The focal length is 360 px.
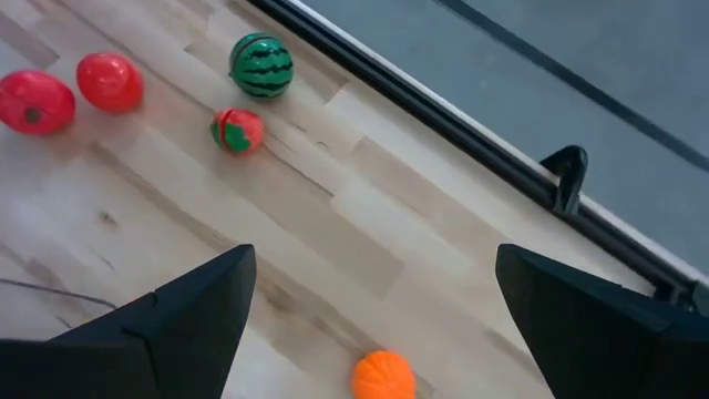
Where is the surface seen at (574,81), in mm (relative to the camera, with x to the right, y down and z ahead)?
(961, -509, 1557)

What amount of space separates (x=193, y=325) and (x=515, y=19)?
1.935 m

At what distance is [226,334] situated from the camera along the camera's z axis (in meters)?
0.084

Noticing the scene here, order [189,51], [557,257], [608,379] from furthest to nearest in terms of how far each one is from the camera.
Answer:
[189,51] → [557,257] → [608,379]

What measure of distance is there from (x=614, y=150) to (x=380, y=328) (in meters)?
1.576

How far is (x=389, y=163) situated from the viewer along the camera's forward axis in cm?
38.1

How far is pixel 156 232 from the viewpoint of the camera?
33.4 cm

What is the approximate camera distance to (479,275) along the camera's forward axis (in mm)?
356

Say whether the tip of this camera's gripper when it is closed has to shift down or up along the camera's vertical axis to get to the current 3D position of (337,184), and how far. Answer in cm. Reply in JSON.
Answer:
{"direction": "up", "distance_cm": 3.3}

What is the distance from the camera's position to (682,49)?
1685mm

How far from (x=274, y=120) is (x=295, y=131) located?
0.025 meters

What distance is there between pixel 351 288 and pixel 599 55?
6.083ft

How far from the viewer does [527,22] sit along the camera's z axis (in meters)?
1.633

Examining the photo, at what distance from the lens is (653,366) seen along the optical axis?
0.203ft

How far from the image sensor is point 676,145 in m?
1.509

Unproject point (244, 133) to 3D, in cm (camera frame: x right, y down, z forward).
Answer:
(-10.2, -6.0, 33.6)

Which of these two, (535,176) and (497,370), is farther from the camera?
(535,176)

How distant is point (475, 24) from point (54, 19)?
1.590 metres

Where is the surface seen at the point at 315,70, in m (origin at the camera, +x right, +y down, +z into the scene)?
(-0.043, -0.144, 0.405)

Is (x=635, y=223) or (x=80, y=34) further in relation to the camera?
(x=635, y=223)

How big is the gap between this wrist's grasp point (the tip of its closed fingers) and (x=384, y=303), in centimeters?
24.3

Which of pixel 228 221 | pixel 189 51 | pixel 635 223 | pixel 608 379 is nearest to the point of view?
pixel 608 379

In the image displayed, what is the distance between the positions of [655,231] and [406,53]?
1194 millimetres

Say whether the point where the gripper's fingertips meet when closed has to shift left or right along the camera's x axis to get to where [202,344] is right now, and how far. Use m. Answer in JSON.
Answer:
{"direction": "left", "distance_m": 0.041}

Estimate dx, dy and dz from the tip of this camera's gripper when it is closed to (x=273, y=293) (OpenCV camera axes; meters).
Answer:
(-0.084, 0.068, 0.220)

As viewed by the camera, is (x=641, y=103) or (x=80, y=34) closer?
(x=80, y=34)

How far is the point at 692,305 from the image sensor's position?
349mm
